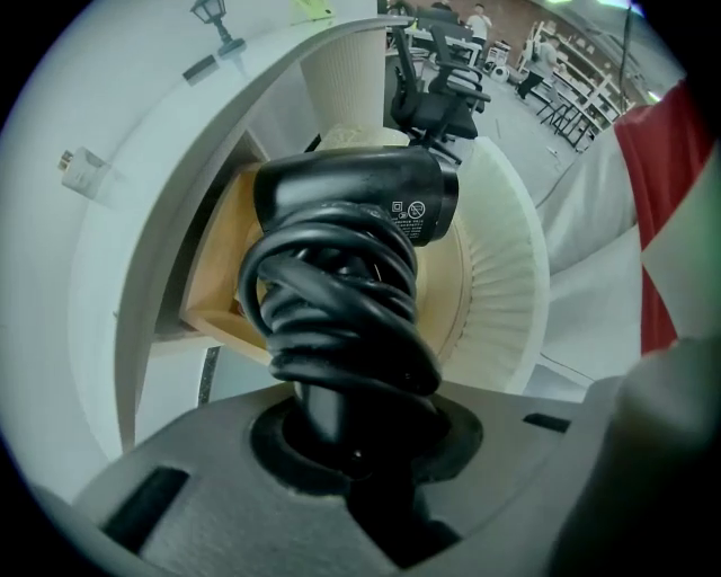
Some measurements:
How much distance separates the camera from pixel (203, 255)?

173 millimeters

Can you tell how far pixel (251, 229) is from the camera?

247 millimeters

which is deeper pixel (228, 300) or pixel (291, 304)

pixel (228, 300)

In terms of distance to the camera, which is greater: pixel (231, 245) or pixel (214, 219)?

pixel (231, 245)

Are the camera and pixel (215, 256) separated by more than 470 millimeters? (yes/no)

no

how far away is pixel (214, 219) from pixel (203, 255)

51 millimeters

